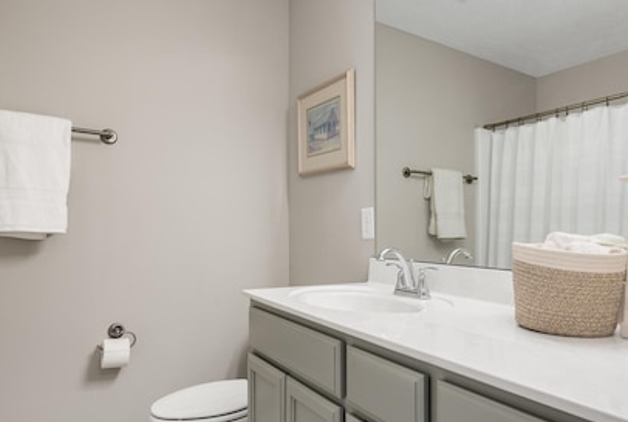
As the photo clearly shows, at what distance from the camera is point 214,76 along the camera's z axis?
233cm

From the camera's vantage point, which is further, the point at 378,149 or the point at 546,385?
the point at 378,149

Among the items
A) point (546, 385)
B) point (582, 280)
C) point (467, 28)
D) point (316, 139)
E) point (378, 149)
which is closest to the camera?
point (546, 385)

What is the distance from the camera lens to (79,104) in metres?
2.03

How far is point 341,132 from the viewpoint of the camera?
2.01m

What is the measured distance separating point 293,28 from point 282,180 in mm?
831

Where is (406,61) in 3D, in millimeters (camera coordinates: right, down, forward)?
(361, -572, 1721)

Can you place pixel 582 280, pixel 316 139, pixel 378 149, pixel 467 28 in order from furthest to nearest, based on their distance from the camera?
pixel 316 139 > pixel 378 149 > pixel 467 28 > pixel 582 280

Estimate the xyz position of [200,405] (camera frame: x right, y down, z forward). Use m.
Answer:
(-0.44, 0.77, 1.71)

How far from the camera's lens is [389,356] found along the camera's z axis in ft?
2.86

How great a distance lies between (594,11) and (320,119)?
4.09 ft

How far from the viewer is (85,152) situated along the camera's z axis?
202 cm

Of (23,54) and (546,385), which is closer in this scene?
(546,385)

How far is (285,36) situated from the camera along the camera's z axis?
2546 mm

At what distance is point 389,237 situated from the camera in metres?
1.76

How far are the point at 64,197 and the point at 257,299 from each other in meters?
0.97

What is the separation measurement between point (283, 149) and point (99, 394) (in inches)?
59.1

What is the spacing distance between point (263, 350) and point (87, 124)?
1.32 metres

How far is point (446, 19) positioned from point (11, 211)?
1.74 meters

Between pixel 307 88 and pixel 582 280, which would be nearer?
pixel 582 280

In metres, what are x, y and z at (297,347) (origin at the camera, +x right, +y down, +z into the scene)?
(-0.04, 0.38, 1.19)

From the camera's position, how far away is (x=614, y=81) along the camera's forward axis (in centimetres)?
107

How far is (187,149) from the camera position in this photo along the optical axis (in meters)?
2.23
